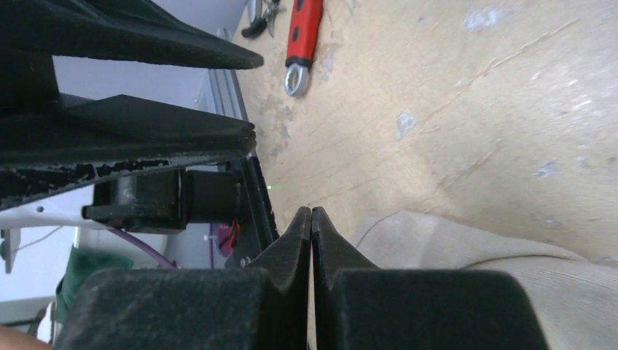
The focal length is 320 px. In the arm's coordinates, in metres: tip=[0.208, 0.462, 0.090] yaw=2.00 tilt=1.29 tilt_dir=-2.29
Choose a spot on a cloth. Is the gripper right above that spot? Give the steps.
Cloth: pixel (412, 240)
Going straight down, the gripper lands at: (414, 217)
Offset right in the image: about -0.002 m
Offset up in the image: about -0.013 m
Image right, in the arm's axes = (cos(yaw), sin(yaw)) = (cos(2.00), sin(2.00)) = (-0.416, 0.909)
Image up, in the arm's axes = (-sin(yaw), cos(yaw)) = (-0.909, -0.416)
Move = offset right * image right + offset up * image up = -0.002 * (-0.416, 0.909) + (-0.013) * (-0.909, -0.416) = (0.013, 0.004) m
Target = tip + move = (0.208, 0.462) + (0.013, 0.004) = (0.221, 0.466) m
Length of the move = sqrt(0.013^2 + 0.004^2) = 0.014 m
Lined up (within 0.02 m)? 0.014 < 0.02, so yes
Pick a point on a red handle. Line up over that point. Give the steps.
Red handle: pixel (303, 34)
Going straight down, the gripper lands at: (414, 217)
Offset right in the image: about -0.095 m
Offset up in the image: about 0.168 m
Image right, in the arm's axes = (cos(yaw), sin(yaw)) = (cos(2.00), sin(2.00)) = (-0.416, 0.909)
Image up, in the arm's axes = (-sin(yaw), cos(yaw)) = (-0.909, -0.416)
Move = offset right * image right + offset up * image up = -0.095 * (-0.416, 0.909) + 0.168 * (-0.909, -0.416) = (-0.113, -0.156) m
Target = tip + move = (0.208, 0.462) + (-0.113, -0.156) = (0.095, 0.306) m
Length of the move = sqrt((-0.113)^2 + (-0.156)^2) = 0.193 m
Lined up before moving (within 0.02 m)? 0.193 >= 0.02, so no
